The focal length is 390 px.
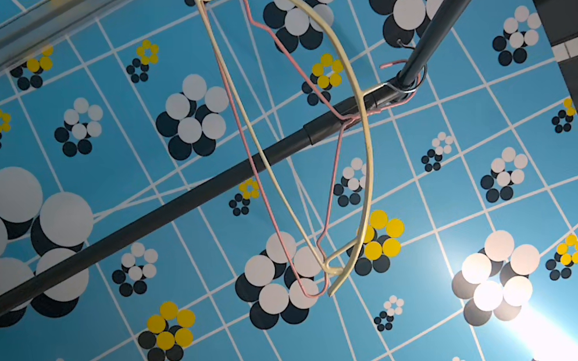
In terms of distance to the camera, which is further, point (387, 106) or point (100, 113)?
point (100, 113)

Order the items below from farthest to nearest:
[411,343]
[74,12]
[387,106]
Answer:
[411,343] → [74,12] → [387,106]

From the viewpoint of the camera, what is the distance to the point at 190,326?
23.83 inches

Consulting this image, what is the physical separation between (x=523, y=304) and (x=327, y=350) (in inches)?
12.51

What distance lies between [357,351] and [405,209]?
0.227 m

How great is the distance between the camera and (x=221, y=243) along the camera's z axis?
0.603 m

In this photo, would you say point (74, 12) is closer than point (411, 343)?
Yes

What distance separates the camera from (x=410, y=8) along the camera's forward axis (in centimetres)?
59.9

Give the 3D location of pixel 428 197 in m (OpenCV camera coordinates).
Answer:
(0.216, 0.027, 0.604)

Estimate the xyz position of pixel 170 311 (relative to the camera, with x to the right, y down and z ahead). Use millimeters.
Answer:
(-187, 196, 604)

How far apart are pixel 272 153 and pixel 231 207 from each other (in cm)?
14.7

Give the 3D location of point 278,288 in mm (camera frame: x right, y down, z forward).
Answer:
(-16, 161, 607)

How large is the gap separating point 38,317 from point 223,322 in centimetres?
29.4

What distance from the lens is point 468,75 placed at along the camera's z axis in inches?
23.60

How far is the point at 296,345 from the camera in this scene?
0.610 meters

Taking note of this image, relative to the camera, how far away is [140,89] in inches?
23.36

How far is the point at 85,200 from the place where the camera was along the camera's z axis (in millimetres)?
597

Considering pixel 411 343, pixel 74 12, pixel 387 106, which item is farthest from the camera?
pixel 411 343

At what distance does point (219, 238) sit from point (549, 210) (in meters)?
0.510

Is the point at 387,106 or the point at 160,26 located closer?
the point at 387,106

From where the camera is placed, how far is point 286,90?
1.967 ft

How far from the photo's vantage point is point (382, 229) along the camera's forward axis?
60.6cm

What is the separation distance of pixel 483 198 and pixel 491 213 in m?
0.026
